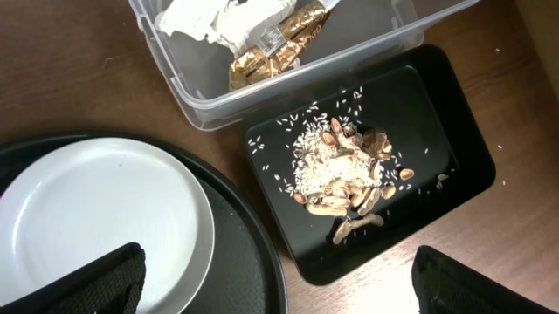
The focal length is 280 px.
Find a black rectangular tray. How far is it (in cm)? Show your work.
Pixel: (412, 103)
Edges: (270, 205), (472, 115)
Span in the image = √((472 − 270)² + (205 − 115)²) = 221 px
Actual span ≈ 26.5 cm
Depth = focal length × actual span ÷ span in the image = 280 × 26.5 ÷ 221 = 33.6 cm
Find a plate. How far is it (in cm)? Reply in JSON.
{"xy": [107, 194], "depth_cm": 27.3}
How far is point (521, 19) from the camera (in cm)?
42.7
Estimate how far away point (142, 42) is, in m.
0.302
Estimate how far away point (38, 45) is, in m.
0.280
